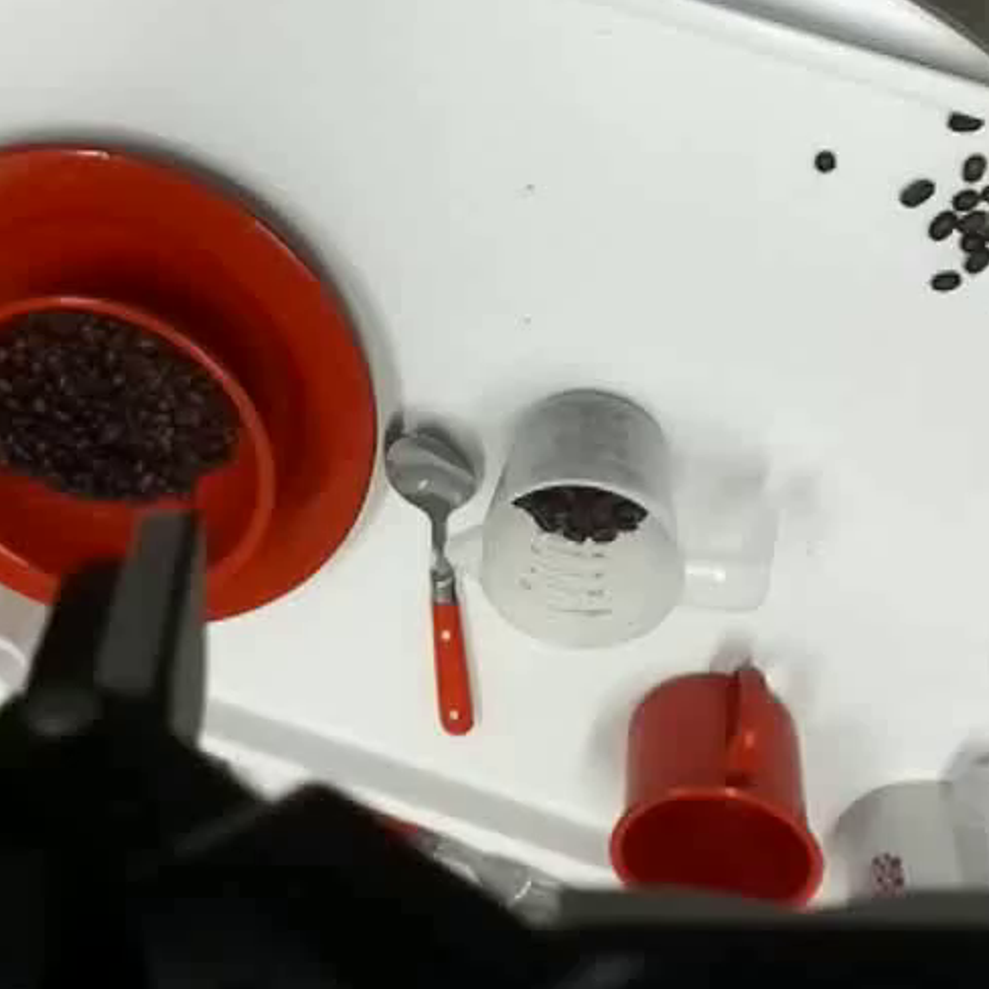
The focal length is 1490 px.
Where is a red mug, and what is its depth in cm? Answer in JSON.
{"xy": [712, 833], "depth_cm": 70.0}
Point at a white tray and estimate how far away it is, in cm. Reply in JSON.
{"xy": [523, 134], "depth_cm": 60.2}
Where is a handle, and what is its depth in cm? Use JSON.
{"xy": [442, 604], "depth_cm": 71.7}
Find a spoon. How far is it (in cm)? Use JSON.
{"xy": [432, 473], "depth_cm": 68.1}
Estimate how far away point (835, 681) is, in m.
0.706
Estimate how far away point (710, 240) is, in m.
0.608
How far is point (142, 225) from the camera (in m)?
0.649
